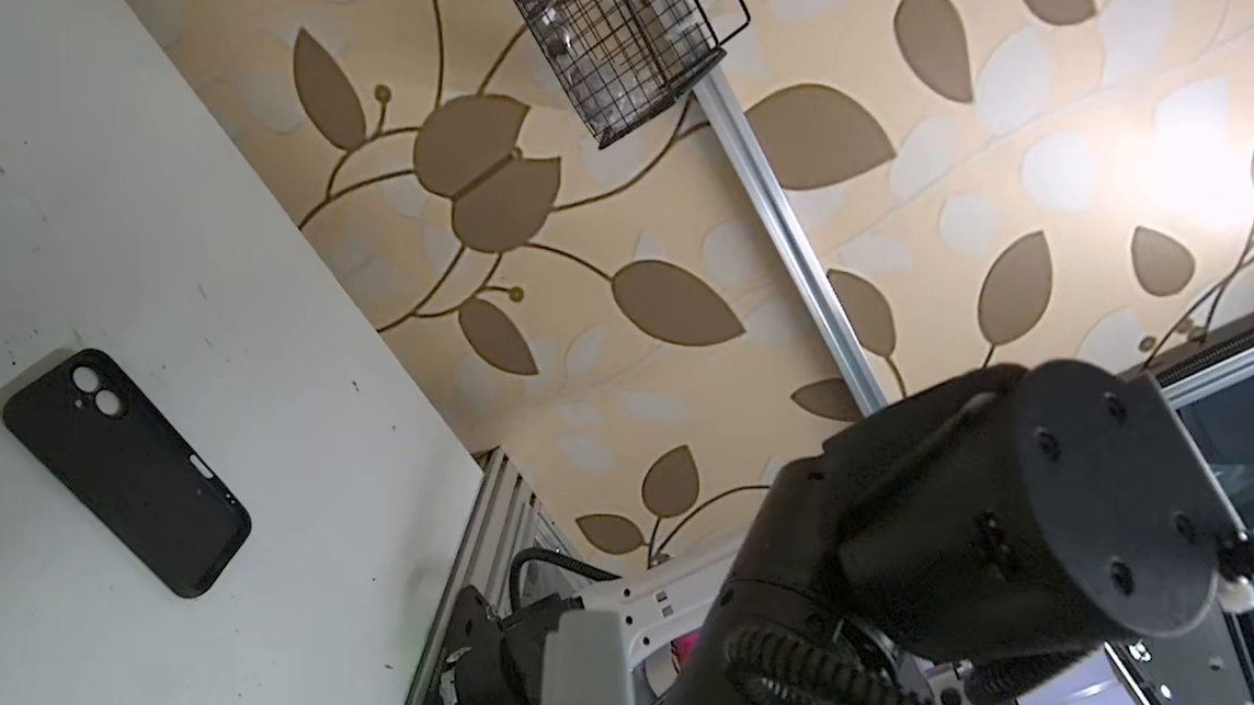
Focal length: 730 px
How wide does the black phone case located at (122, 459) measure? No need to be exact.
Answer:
~7 cm.
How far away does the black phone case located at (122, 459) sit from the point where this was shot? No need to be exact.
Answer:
~45 cm.
